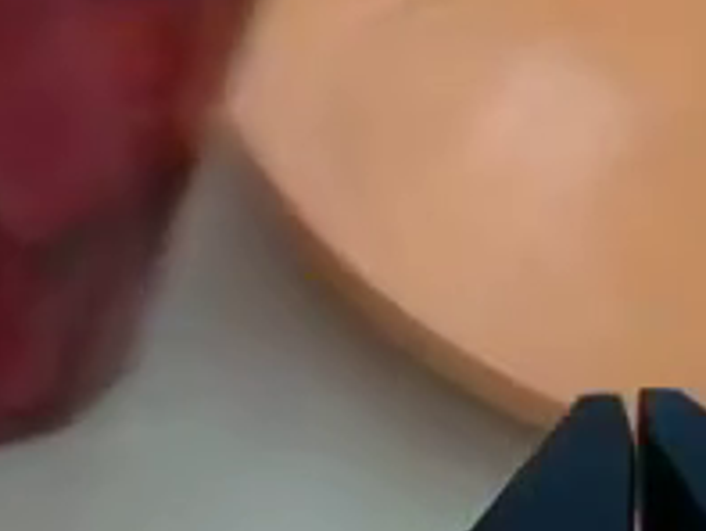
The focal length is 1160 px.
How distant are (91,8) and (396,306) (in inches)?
4.22

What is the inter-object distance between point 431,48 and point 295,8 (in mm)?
44

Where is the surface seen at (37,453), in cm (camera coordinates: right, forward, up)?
(-5.9, 23.3, -3.6)

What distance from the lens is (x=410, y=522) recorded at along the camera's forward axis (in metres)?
0.242

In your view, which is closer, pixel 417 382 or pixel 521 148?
pixel 417 382

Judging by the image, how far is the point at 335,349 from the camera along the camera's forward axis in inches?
10.55

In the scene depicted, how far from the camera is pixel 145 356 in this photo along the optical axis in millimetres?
255

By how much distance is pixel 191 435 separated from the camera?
244 mm

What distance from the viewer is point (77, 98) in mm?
167

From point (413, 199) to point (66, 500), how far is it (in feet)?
0.383

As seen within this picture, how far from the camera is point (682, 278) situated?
1.010ft

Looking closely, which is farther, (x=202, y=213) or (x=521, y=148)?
(x=521, y=148)

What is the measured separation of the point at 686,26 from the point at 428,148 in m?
0.128

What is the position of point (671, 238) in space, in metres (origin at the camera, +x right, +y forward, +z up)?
(0.090, 0.319, 0.008)

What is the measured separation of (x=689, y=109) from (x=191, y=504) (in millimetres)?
214

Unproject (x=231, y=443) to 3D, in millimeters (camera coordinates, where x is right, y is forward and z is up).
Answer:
(-24, 245, -36)

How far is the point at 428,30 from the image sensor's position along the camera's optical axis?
1.148 feet

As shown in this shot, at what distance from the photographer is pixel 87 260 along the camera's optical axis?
0.650ft

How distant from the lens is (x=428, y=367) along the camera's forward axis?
0.271 m

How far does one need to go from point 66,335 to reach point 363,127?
0.400 ft
